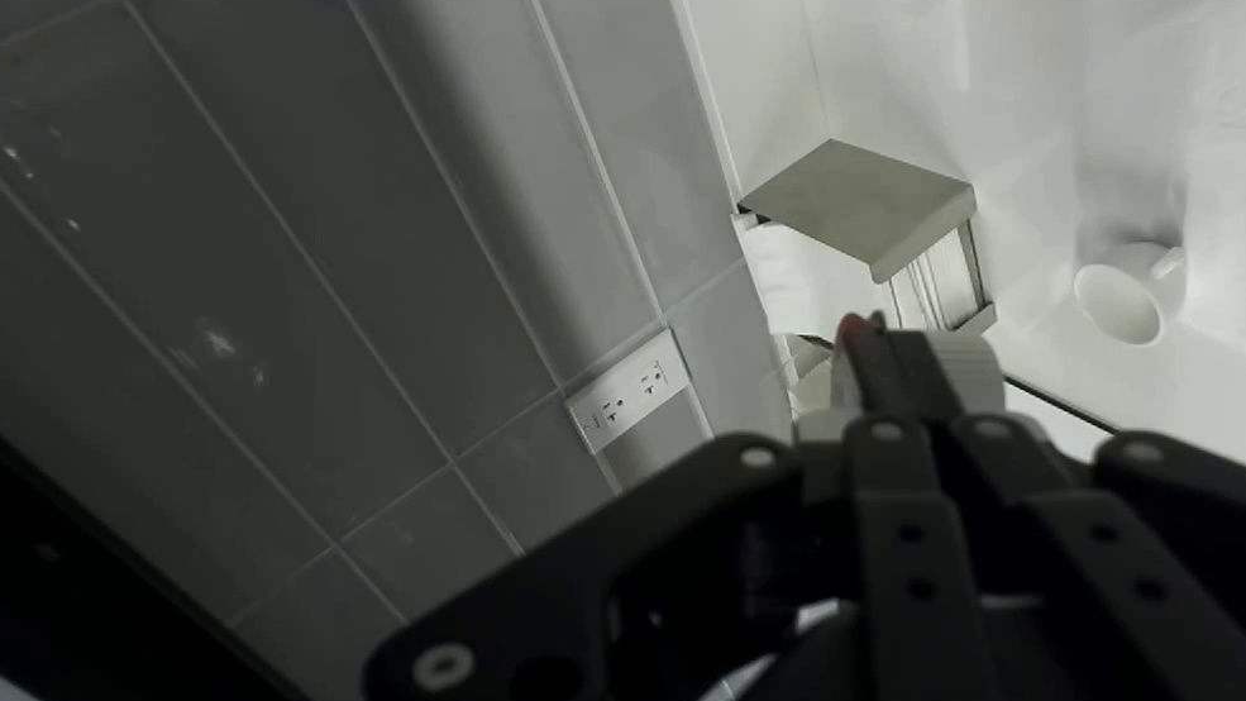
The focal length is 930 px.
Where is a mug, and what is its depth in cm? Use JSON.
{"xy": [1131, 281], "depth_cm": 56.7}
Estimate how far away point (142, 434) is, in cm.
59.2
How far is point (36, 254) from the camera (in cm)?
52.6
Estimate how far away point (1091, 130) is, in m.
0.575
